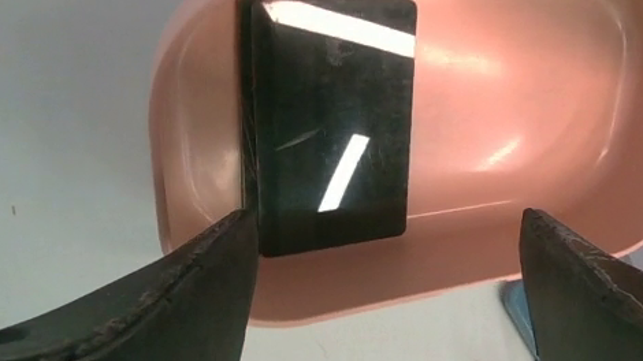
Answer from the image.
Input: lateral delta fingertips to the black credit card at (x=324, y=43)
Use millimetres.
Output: 19 millimeters left
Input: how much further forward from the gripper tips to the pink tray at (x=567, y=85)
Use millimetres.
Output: 81 millimeters
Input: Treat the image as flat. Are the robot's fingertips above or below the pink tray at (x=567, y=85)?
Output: Below
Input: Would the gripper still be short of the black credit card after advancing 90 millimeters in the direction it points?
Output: No
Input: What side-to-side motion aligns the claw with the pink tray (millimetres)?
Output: 67 millimeters right
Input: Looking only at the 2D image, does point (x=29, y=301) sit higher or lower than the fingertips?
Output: Lower
